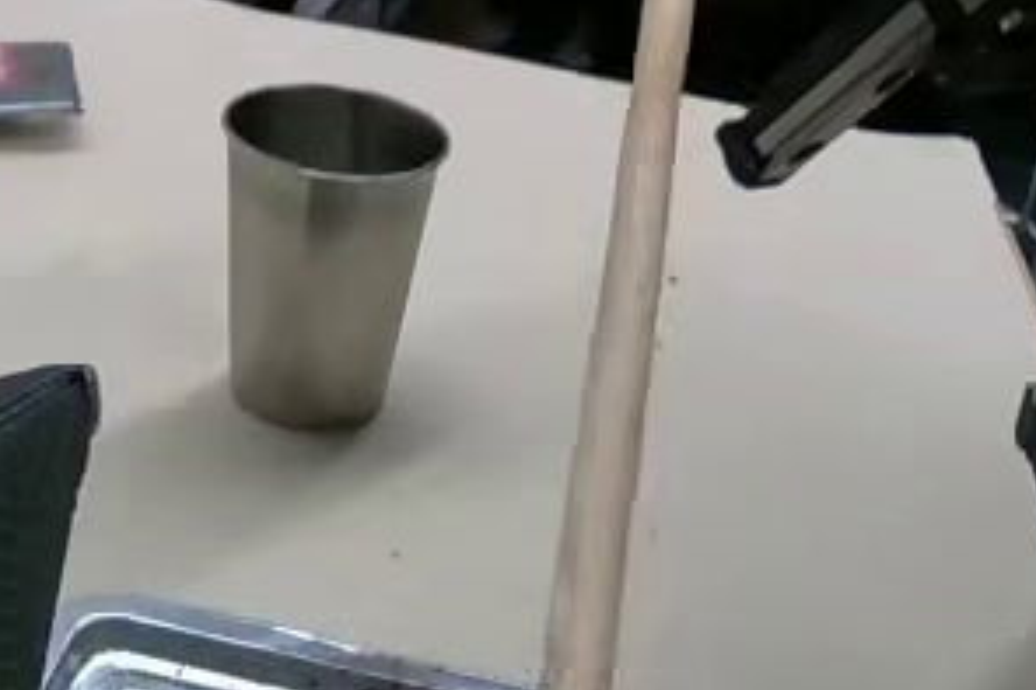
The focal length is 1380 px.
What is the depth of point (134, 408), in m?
0.400
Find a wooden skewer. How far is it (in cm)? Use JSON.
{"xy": [610, 439], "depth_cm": 11.7}
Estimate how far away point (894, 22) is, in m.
0.194
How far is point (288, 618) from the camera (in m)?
0.329
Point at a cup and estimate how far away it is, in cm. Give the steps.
Position in the image: (337, 306)
Endpoints: (336, 89), (336, 429)
Size in pixels = 429 - 89 = 340 px
Real size ≈ 10.2 cm
Depth = focal length × real size / size in pixels = 1380 × 10.2 / 340 = 41.4 cm
